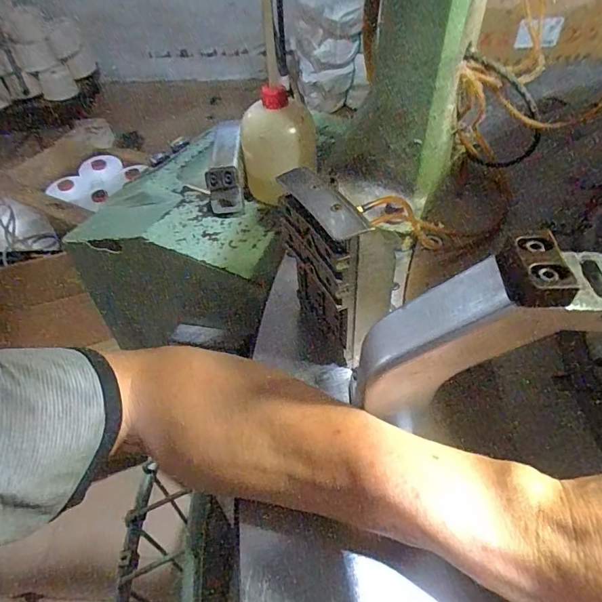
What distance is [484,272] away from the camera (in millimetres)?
207

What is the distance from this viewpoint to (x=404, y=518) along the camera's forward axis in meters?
0.214

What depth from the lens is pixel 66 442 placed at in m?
0.257

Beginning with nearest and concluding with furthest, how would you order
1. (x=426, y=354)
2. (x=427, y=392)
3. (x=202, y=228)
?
(x=426, y=354)
(x=427, y=392)
(x=202, y=228)

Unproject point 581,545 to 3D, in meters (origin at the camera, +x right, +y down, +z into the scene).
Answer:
(0.113, 0.098, 0.183)

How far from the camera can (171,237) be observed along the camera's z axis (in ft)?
1.645

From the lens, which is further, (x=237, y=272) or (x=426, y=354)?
(x=237, y=272)

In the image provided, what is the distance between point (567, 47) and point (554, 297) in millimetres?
1607

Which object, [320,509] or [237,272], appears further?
[237,272]

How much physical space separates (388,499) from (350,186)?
336mm

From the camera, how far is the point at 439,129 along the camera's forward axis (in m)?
0.401

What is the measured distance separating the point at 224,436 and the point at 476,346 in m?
0.146

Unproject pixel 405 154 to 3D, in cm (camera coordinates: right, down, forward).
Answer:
(9.7, -13.6, 42.1)

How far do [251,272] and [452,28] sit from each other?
27.0 centimetres

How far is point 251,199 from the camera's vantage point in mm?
551

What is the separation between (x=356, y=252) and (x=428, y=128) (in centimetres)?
18.8

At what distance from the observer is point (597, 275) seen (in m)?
0.200

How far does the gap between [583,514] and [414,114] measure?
12.59 inches

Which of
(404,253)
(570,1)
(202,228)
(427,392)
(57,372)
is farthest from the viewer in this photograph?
(570,1)

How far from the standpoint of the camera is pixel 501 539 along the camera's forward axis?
194 millimetres

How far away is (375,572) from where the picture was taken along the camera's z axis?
0.860ft

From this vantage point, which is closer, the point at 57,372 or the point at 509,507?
the point at 509,507

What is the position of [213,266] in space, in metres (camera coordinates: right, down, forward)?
(-0.092, -0.037, 0.477)
